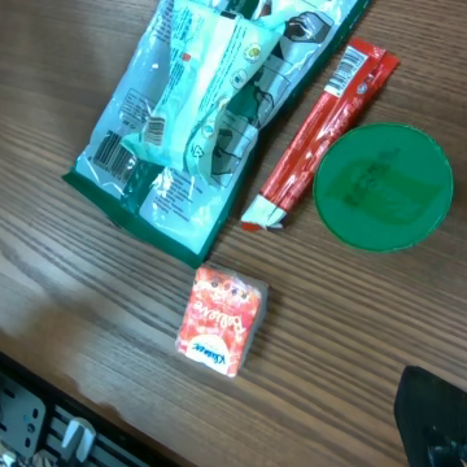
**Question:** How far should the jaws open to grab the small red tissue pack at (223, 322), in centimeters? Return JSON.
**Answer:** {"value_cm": 5.5}

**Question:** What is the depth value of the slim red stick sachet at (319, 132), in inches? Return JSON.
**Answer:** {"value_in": 11.3}

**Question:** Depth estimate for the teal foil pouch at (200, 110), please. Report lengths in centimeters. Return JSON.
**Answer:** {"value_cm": 28.0}

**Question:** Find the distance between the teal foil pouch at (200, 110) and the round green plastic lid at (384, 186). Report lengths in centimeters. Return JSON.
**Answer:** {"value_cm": 12.9}

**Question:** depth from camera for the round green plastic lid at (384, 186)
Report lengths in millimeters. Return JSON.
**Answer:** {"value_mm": 210}

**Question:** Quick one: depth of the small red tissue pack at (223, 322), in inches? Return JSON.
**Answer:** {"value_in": 12.4}

